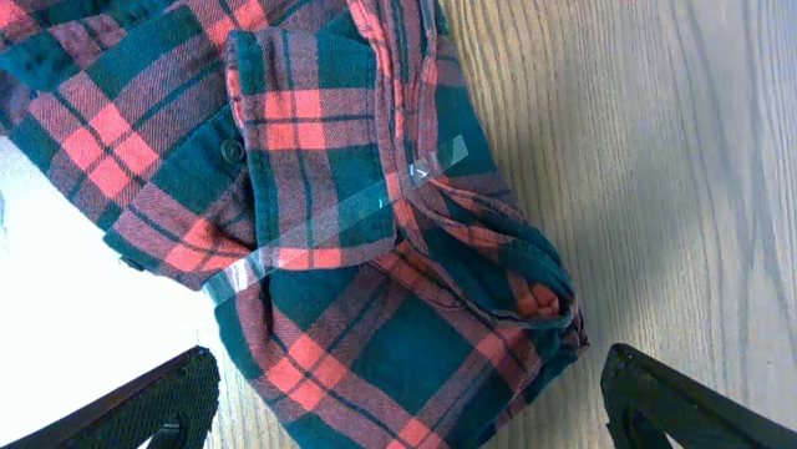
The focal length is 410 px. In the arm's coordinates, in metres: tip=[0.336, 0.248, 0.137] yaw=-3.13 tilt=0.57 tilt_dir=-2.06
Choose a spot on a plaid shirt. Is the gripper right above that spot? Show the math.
Plaid shirt: pixel (363, 251)
Where the gripper would land: (337, 304)
Offset right in the picture ≈ 0.012 m
Offset up in the picture ≈ 0.025 m
Picture right, in the arm's axes = (cos(yaw), sin(yaw)) = (cos(-3.13), sin(-3.13)) = (-1.000, -0.012)
Picture up, in the arm's axes = (-sin(yaw), cos(yaw)) = (0.012, -1.000)
Move = offset right × picture right + offset up × picture up = 0.012 × (-1.000, -0.012) + 0.025 × (0.012, -1.000) = (-0.012, -0.025) m
Goal = tip + move = (0.336, 0.248) + (-0.012, -0.025) = (0.324, 0.223) m
Distance to move = √((-0.012)² + (-0.025)²) = 0.028 m
Lined up (within 0.02 m)? 0.028 ≥ 0.02, so no
